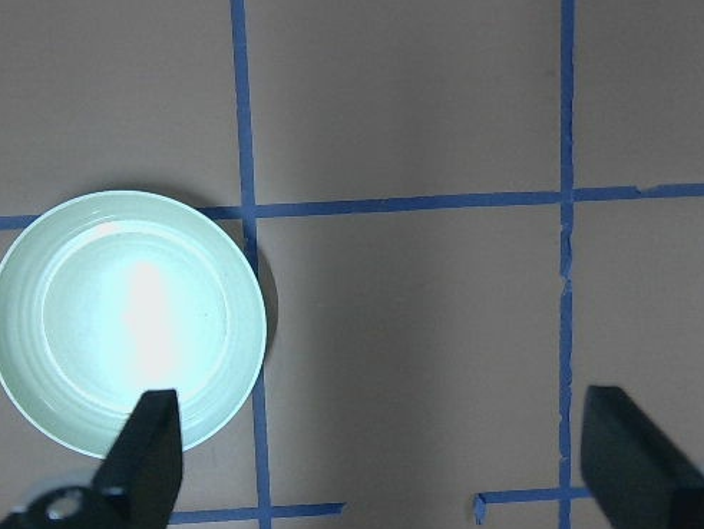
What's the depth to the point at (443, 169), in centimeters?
Depth: 49.6 cm.
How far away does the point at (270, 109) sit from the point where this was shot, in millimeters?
Somewhere near 479 mm.
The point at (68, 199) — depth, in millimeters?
479 mm from the camera.
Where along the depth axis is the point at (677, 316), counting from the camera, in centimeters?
That's 52.9 cm.
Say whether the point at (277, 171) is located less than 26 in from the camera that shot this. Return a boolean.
True
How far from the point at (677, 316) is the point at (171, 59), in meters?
It's about 0.427 m.
